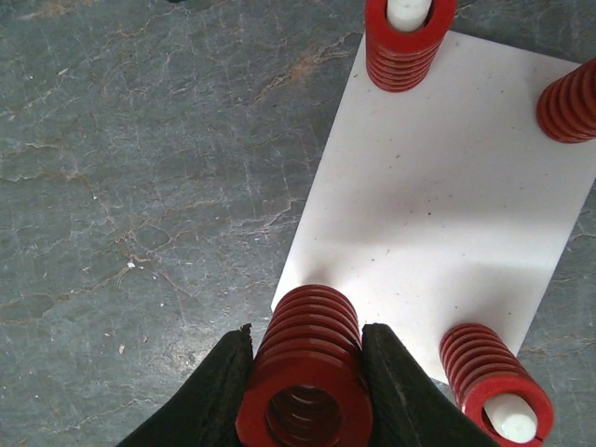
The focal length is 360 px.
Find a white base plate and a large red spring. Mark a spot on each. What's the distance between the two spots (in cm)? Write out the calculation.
White base plate: at (443, 205), depth ≈ 17.5 cm
Large red spring: at (565, 109), depth ≈ 14.2 cm
Offset across the image ≈ 5.1 cm
Depth offset = 17.5 - 14.2 = 3.3 cm
Straight-line distance = √(offset across the image² + depth offset²) = √(5.1² + 3.3²) = 6.1 cm
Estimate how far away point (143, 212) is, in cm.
21.8
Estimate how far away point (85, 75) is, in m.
0.22
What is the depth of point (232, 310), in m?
0.21
